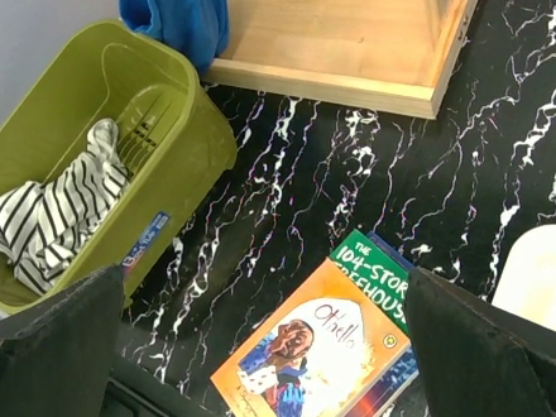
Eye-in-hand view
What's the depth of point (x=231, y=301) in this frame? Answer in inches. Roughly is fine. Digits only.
26
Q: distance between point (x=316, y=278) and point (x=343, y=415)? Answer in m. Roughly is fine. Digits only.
0.15
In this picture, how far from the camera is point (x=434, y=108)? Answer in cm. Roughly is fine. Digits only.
62
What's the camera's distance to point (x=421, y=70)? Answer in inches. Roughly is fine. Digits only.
26
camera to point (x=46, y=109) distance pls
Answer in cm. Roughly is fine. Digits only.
72
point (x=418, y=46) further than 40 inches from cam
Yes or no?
No
